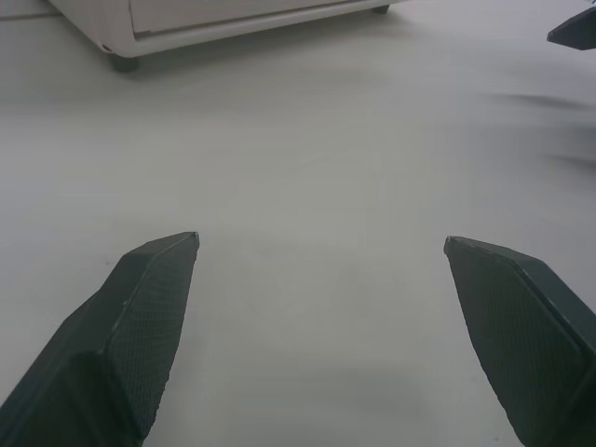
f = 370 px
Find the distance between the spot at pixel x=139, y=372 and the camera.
roughly 6.5 cm
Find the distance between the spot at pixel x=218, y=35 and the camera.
roughly 21.5 cm
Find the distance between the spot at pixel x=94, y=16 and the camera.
roughly 17.8 cm
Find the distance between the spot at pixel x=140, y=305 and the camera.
roughly 6.7 cm
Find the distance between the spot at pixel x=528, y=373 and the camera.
roughly 6.6 cm
